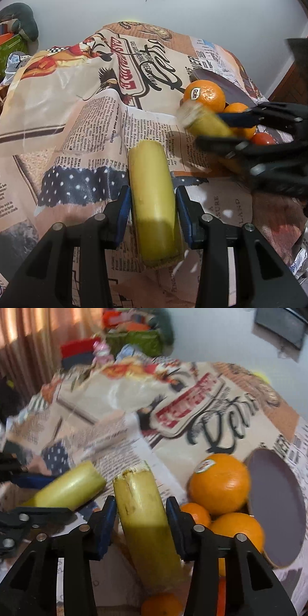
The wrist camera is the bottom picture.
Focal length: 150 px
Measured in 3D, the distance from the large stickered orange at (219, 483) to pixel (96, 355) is 869 millimeters.
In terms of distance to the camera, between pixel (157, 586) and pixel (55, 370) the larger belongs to pixel (55, 370).
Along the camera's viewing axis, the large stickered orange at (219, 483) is 129 millimeters out.
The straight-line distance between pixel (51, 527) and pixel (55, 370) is 1634 millimeters.
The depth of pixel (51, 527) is 110 millimeters.
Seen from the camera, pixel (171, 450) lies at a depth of 193 millimeters.
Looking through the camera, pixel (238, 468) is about 128 millimeters away.
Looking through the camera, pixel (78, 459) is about 153 millimeters away.
